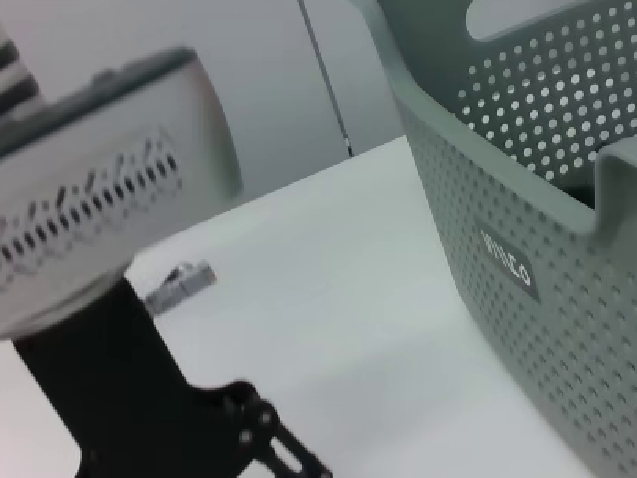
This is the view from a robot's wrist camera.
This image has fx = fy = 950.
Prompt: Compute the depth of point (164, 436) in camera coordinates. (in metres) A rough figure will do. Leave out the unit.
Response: 0.36

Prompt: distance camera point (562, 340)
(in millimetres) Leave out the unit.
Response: 359

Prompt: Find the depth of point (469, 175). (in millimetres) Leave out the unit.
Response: 387

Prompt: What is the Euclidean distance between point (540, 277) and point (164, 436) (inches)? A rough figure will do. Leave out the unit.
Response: 6

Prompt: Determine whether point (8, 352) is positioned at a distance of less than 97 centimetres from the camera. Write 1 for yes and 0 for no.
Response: 1

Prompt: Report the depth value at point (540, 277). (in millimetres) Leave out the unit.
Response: 353

